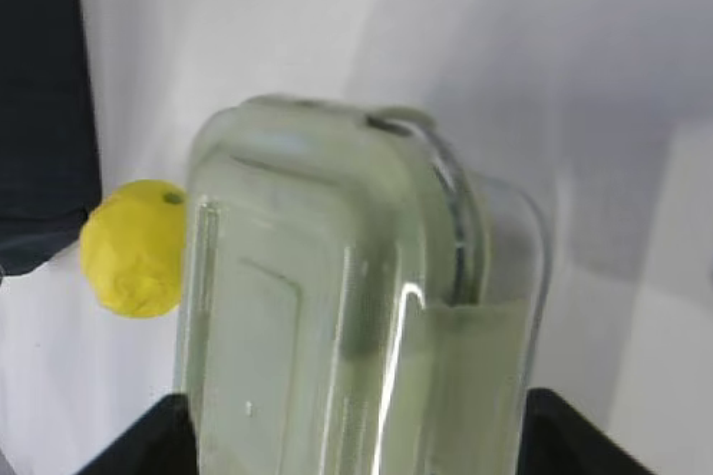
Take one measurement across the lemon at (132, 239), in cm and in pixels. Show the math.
Real size ~ 5.8 cm
Endpoints: (132, 182), (132, 317)
Size in pixels = 317 - 182 = 135 px
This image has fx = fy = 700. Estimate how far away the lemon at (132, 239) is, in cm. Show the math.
Depth = focal length * real size / size in pixels = 700 * 5.8 / 135 = 30.1 cm
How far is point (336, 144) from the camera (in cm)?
15.7
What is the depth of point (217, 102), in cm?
30.1
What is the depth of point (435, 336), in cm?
13.7
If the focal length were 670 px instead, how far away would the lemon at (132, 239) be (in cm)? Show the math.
Depth = focal length * real size / size in pixels = 670 * 5.8 / 135 = 28.8 cm
